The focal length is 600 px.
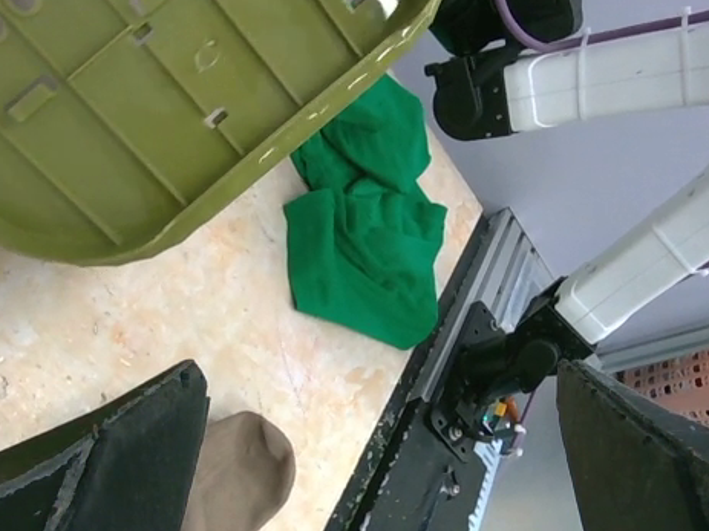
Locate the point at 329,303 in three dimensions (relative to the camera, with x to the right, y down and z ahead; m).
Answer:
(-0.020, 0.033, 0.513)

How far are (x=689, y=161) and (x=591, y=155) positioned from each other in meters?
0.118

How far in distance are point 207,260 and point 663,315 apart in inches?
27.72

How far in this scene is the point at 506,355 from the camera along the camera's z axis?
580 millimetres

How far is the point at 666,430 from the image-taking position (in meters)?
0.093

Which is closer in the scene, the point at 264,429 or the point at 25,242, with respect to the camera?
the point at 25,242

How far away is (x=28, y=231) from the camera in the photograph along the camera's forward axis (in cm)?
23.9

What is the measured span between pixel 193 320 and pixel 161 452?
31.6 cm

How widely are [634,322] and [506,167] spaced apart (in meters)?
0.312

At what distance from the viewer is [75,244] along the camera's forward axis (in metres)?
0.243

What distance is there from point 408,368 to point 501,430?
15.0 cm

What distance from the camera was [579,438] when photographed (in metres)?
0.125

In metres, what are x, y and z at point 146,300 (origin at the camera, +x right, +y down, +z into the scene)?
(-0.139, 0.024, 0.404)

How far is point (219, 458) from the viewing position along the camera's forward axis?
0.389m

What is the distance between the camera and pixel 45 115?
23.3 centimetres

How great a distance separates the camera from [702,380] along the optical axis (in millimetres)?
833

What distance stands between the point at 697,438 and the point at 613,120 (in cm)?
73.9

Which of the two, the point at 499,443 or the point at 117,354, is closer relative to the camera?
the point at 117,354

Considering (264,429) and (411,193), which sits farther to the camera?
(411,193)

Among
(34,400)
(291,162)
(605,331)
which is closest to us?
(34,400)

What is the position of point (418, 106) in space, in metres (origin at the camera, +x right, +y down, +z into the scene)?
(0.072, -0.176, 0.673)

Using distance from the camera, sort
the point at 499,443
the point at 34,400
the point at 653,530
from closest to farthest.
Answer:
1. the point at 653,530
2. the point at 34,400
3. the point at 499,443

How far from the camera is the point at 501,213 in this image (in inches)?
33.85
